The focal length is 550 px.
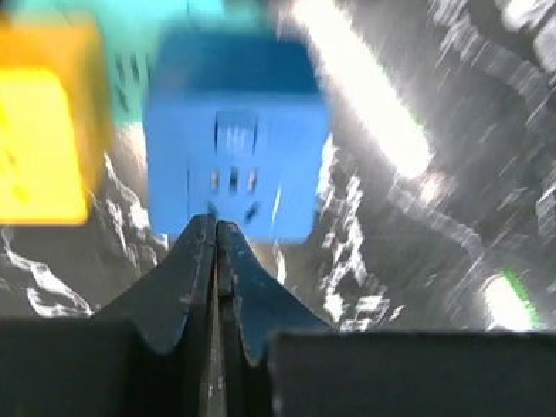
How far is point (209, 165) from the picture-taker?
0.179 meters

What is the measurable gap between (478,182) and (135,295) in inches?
9.67

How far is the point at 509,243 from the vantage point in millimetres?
315

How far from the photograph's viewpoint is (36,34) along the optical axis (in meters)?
0.193

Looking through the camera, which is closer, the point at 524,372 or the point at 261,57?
the point at 524,372

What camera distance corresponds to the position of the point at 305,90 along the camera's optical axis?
17.5cm

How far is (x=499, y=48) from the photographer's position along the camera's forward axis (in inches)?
10.64

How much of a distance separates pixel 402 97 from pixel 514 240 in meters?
0.105

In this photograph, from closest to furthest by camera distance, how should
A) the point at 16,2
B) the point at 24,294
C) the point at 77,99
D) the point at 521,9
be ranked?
the point at 77,99
the point at 16,2
the point at 521,9
the point at 24,294

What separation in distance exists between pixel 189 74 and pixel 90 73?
0.043 m

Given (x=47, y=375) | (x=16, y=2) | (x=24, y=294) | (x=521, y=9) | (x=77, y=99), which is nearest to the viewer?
(x=47, y=375)

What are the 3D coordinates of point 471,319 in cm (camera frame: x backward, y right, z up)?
(-33.4, 11.0, -6.3)

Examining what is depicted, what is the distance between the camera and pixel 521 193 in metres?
0.303

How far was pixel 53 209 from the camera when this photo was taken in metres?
0.192

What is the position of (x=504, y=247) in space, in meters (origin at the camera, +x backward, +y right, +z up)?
(-0.316, 0.122, -0.020)

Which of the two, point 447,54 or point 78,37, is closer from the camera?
point 78,37

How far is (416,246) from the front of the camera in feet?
1.020

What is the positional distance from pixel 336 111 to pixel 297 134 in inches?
4.21

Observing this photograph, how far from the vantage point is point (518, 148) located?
0.292 m

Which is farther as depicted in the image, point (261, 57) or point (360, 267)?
point (360, 267)

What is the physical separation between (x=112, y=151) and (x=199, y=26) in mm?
90

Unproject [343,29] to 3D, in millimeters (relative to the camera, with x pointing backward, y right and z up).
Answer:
(-260, 31, 85)
